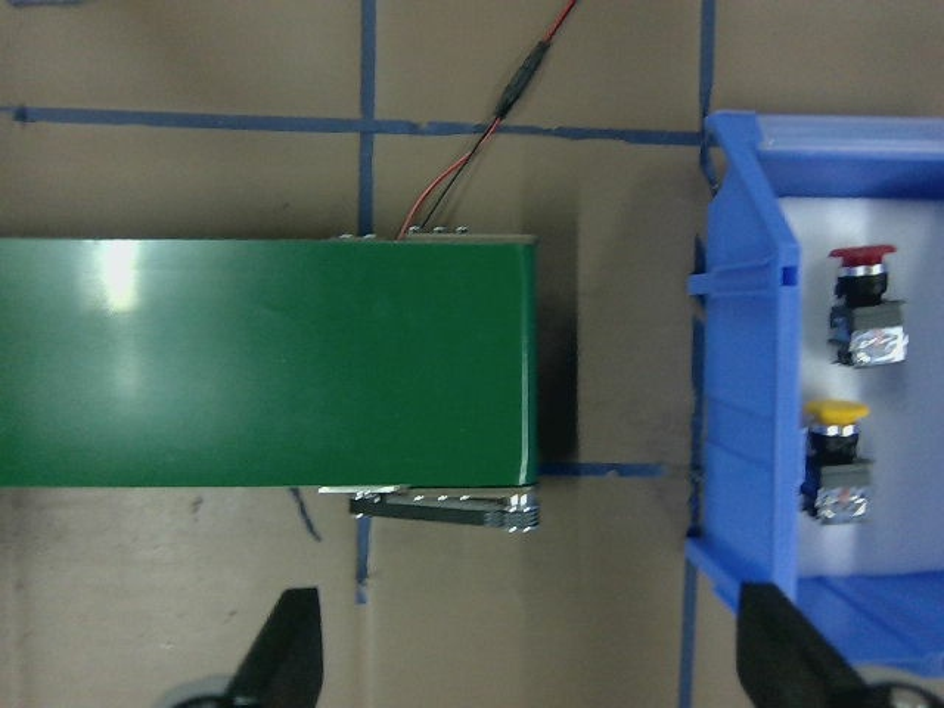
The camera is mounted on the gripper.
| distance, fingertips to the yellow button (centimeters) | 37.7 |
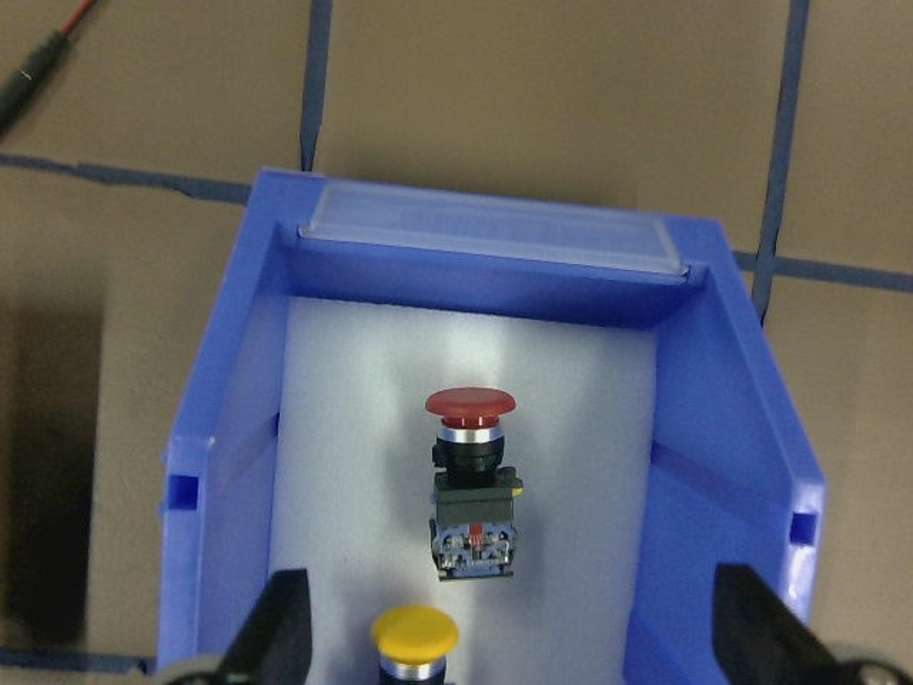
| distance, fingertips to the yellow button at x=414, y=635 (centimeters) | 15.8 |
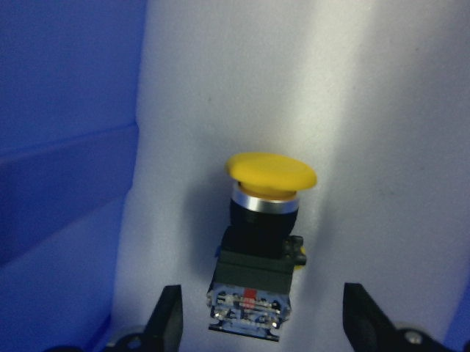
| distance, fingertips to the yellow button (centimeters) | 5.8 |
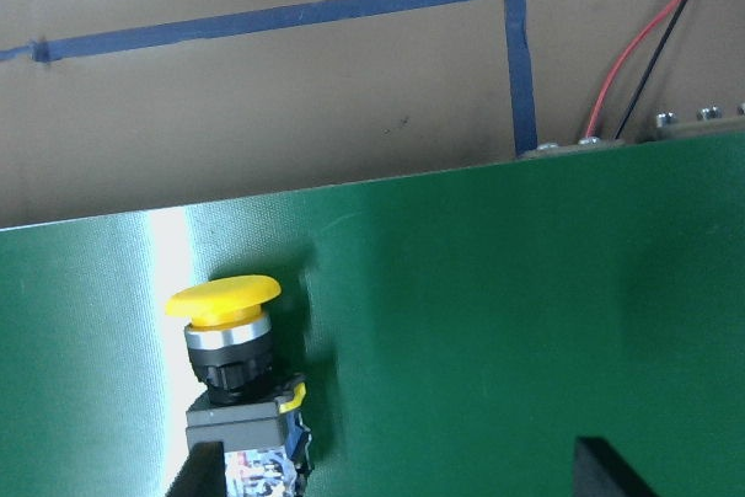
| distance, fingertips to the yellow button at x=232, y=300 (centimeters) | 7.4 |
